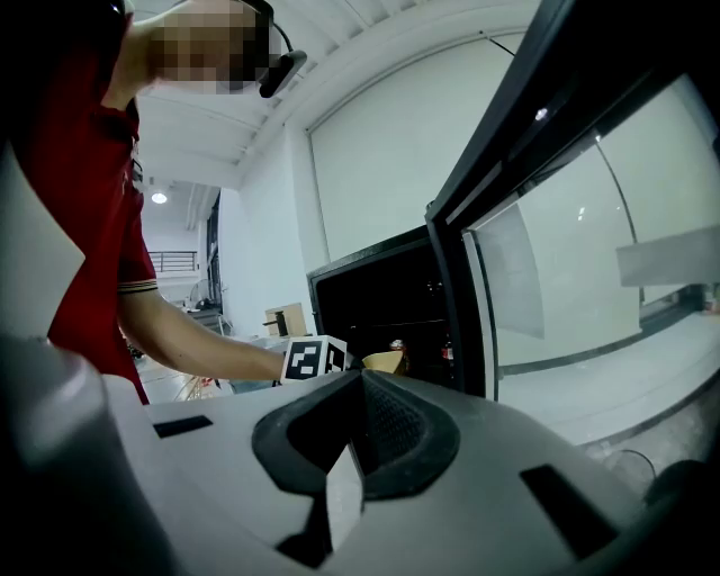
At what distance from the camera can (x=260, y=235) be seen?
144.9 cm

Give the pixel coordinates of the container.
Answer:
(385, 361)

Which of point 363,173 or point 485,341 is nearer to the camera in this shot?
point 485,341

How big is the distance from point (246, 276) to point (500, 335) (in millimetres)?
2075

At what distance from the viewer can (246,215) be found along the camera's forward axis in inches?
65.17

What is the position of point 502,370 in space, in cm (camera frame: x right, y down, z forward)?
(15.5, 9.3, 14.2)

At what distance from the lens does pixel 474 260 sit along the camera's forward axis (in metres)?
0.164

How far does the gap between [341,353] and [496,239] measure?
0.237 m

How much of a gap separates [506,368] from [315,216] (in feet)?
4.417

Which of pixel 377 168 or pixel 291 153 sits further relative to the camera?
pixel 291 153

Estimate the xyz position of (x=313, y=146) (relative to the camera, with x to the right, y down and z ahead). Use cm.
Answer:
(-43.9, -130.6, 130.5)

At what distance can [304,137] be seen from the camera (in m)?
1.294

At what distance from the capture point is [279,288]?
1.276m

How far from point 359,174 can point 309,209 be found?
1.466ft

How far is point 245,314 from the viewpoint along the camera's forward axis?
1757 millimetres

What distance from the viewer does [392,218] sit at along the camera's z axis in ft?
3.084

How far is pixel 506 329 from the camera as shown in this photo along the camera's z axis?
0.136 m

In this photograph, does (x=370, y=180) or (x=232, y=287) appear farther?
(x=232, y=287)
